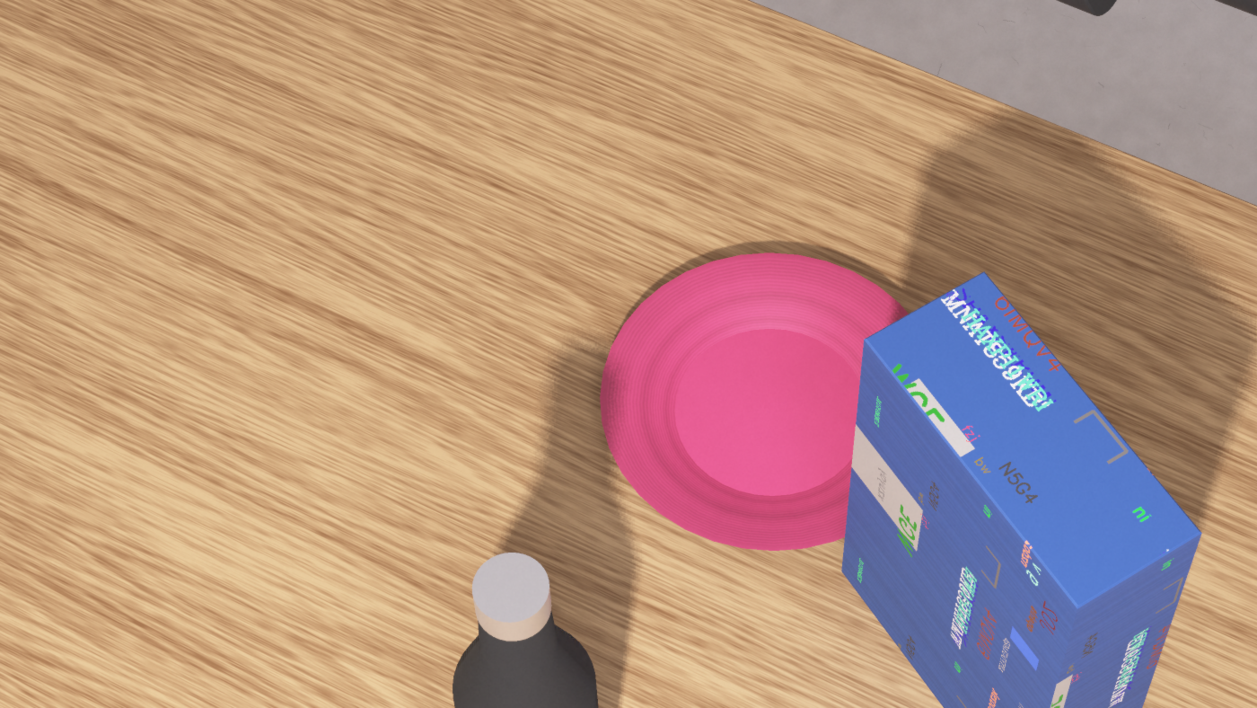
depth reading for the surface at (371, 255): 1.4 m
greater camera distance (the plate @ (745, 397), the box @ (1006, 517)): The plate
the surface at (800, 384) z-depth: 1.4 m
